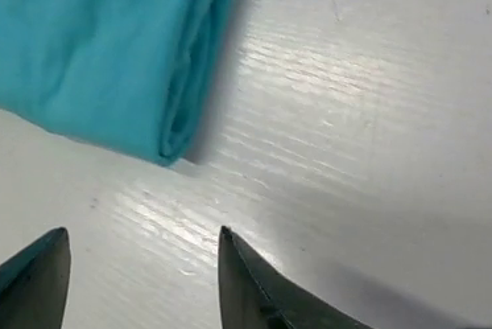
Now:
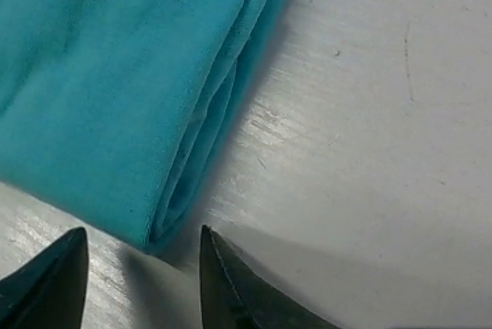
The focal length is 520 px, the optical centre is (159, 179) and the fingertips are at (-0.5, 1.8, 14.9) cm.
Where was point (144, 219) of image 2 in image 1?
[153, 141]
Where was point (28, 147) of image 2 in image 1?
[76, 107]
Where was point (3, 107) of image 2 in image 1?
[58, 83]
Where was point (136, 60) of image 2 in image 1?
[134, 32]
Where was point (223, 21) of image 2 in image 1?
out of view
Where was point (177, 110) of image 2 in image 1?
[162, 61]
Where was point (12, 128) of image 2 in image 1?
[65, 97]
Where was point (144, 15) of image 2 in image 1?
out of view
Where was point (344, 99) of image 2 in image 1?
[290, 30]
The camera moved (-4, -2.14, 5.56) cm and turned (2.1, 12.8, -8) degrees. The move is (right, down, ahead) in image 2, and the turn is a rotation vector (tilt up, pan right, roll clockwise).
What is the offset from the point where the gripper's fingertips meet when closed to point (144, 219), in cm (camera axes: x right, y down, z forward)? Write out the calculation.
Match in image 1: (153, 141)
Lens distortion: small
Corrected for the turn = (153, 141) rotated by (-2.1, -12.8, 8) degrees = (39, 151)
Parallax in x = 39 - 144 = -105 px
Pixels from centre = 39 - 159 = -120 px
Depth = (focal length * move right - pixels from centre * move ahead) / parallax = (520 * (-4) - (-120) * 5.56) / (-105) = (-2080 - (-667.2)) / (-105) = -1412.8 / (-105) = 13.5 cm
Right of the camera = (x - centre x) * depth / focal length = (144 - 159) * 13.5 / 520 = -0.4 cm
Down from the camera = (y - centre y) * depth / focal length = (219 - 179) * 13.5 / 520 = 1.0 cm
From the fingertips = (right, down, depth) - fingertips = (-0.4, 1.0, 13.5) - (-0.5, 1.8, 14.9) = (0.1, -0.8, -1.4) cm
Would the fingertips close on that exact spot? maybe
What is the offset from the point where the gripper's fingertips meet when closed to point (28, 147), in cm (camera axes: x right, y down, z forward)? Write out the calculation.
Match in image 1: (76, 107)
Lens distortion: small
Corrected for the turn = (76, 107) rotated by (-2.1, -12.8, 8) degrees = (-38, 103)
Parallax in x = -38 - 28 = -66 px
Pixels from centre = -38 - 159 = -197 px
Depth = (focal length * move right - pixels from centre * move ahead) / parallax = (520 * (-4) - (-197) * 5.56) / (-66) = (-2080 - (-1095.32)) / (-66) = -984.68 / (-66) = 14.9 cm
Right of the camera = (x - centre x) * depth / focal length = (28 - 159) * 14.9 / 520 = -3.8 cm
Down from the camera = (y - centre y) * depth / focal length = (147 - 179) * 14.9 / 520 = -0.9 cm
From the fingertips = (right, down, depth) - fingertips = (-3.8, -0.9, 14.9) - (-0.5, 1.8, 14.9) = (-3.3, -2.7, 0.0) cm
Would the fingertips close on that exact spot? no
